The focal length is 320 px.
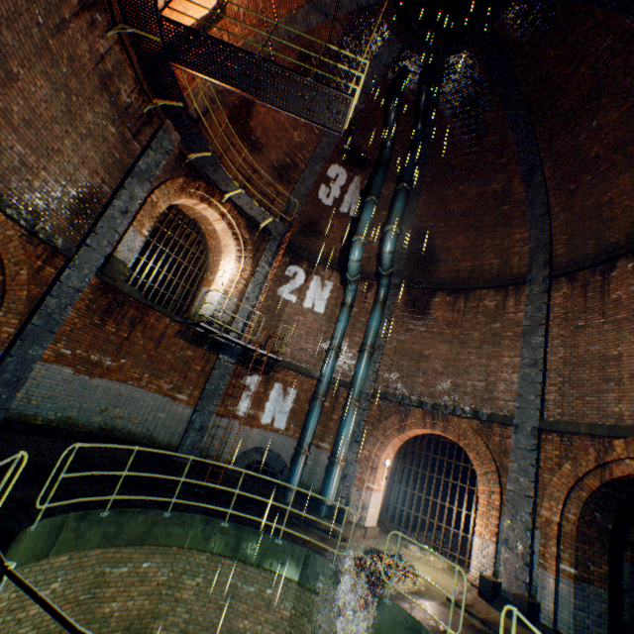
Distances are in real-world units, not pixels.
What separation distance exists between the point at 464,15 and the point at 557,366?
41.2 ft

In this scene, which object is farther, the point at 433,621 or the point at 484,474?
the point at 484,474

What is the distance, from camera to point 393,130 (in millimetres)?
13164

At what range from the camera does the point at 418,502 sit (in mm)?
16719

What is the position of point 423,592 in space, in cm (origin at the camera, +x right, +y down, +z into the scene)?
(263, 681, 783)

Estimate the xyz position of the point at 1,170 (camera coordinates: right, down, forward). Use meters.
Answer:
(-6.09, -2.82, 6.12)

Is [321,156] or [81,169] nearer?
[81,169]

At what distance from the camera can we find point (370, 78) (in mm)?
13039

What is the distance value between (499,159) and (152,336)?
575 inches

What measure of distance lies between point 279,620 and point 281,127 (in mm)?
16270

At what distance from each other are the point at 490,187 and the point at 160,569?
16.5 metres

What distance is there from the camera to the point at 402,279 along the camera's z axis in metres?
14.2

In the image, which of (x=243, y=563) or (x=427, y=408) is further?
(x=427, y=408)

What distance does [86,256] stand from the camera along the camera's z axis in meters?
8.22

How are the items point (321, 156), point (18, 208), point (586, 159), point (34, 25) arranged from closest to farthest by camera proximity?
point (34, 25) < point (18, 208) < point (586, 159) < point (321, 156)

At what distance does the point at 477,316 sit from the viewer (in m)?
11.9

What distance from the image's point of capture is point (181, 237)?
1385cm

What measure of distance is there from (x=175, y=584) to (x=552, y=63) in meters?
18.8

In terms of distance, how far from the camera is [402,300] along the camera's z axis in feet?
45.2

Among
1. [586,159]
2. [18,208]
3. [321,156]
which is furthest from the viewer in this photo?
[321,156]

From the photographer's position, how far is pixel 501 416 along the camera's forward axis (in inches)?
385

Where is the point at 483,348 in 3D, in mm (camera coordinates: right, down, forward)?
(5936, 1110, 11273)

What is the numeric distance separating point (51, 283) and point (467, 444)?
12.6m
